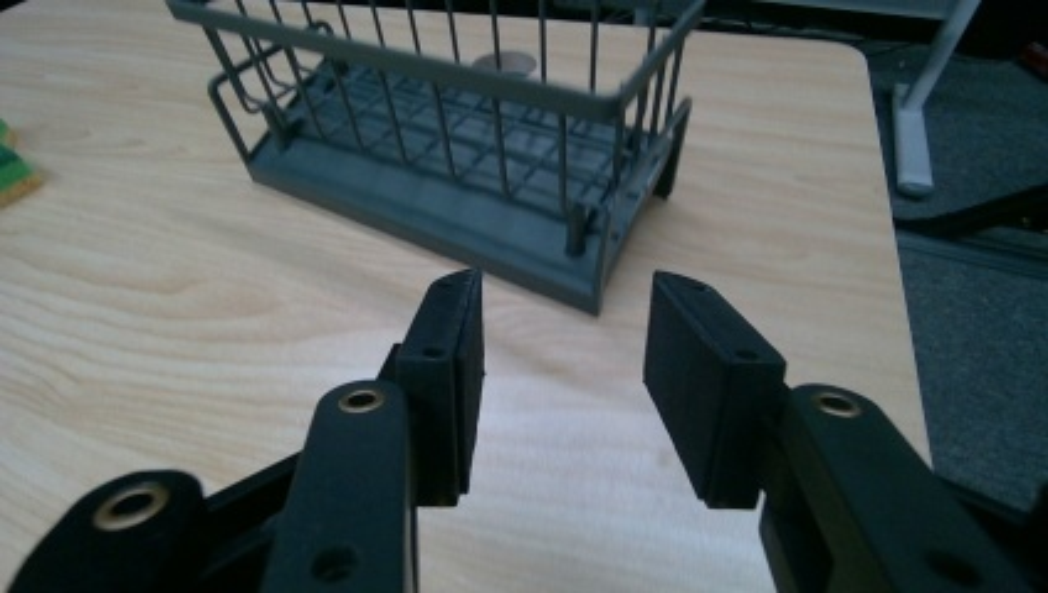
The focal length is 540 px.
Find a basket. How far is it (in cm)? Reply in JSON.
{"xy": [463, 129], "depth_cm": 28.7}
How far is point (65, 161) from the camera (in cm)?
35.2
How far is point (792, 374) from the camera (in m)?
0.214
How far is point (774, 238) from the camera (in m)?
0.264
